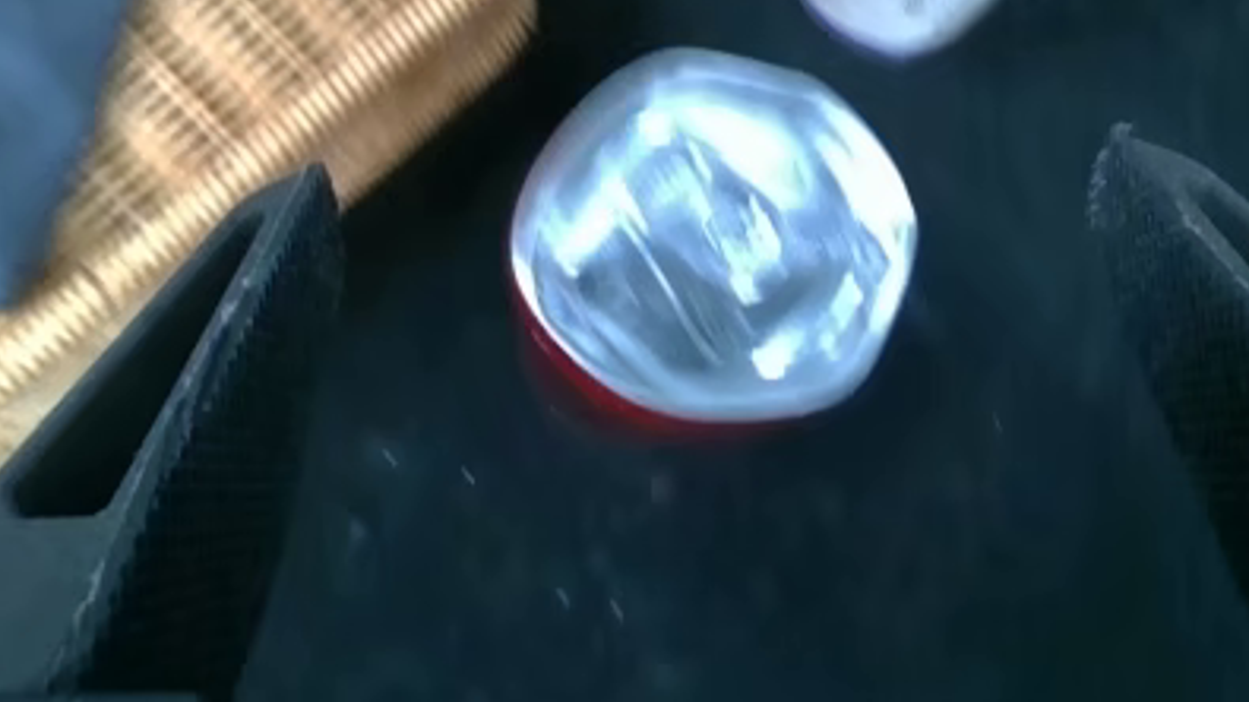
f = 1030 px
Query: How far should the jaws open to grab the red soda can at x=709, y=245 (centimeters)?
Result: Roughly 5.6 cm.
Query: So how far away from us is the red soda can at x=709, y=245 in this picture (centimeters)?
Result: Roughly 14.3 cm.
